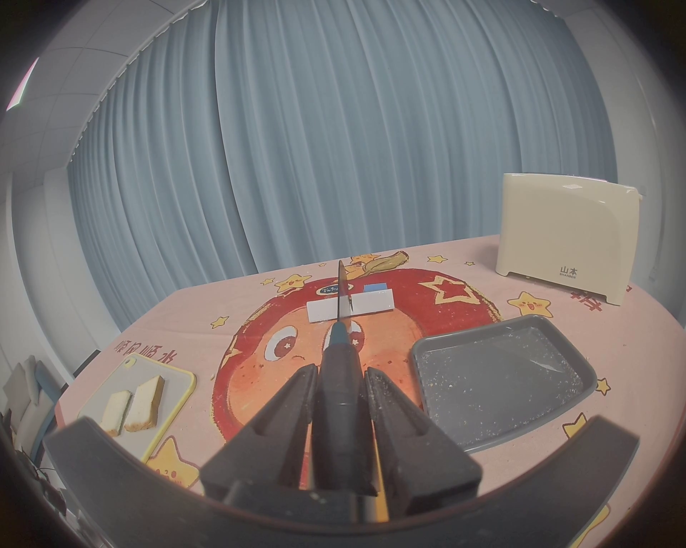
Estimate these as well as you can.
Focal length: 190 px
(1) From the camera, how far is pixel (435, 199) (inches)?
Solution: About 32.9 in
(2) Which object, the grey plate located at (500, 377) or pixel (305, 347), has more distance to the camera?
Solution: Pixel (305, 347)
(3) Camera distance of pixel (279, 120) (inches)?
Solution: About 29.1 in
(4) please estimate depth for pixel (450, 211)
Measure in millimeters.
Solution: About 871 mm
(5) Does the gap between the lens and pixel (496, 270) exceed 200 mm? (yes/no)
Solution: Yes
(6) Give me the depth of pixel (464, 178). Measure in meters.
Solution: About 0.790 m
